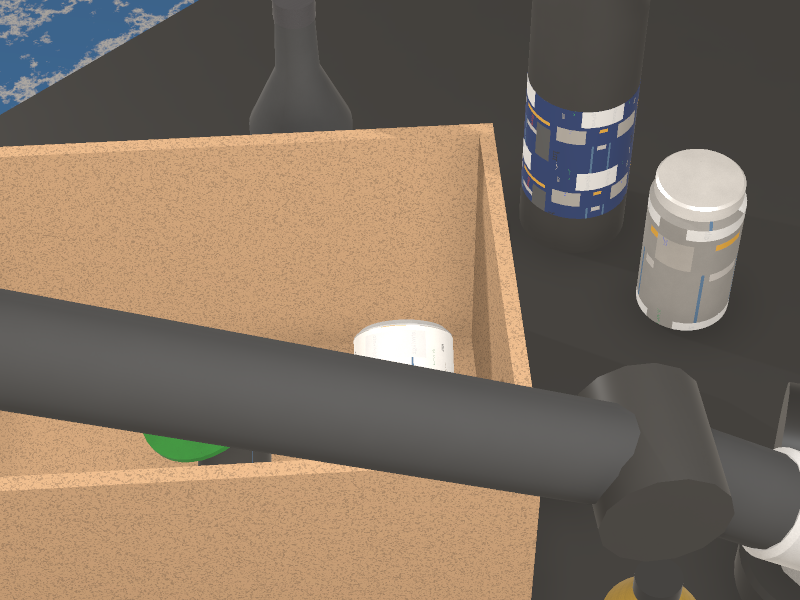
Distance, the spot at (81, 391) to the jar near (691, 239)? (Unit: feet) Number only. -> 2.5
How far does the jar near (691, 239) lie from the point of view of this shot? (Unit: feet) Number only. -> 4.5
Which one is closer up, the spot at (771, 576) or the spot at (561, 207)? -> spot at (771, 576)
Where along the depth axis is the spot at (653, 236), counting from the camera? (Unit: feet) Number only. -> 4.5
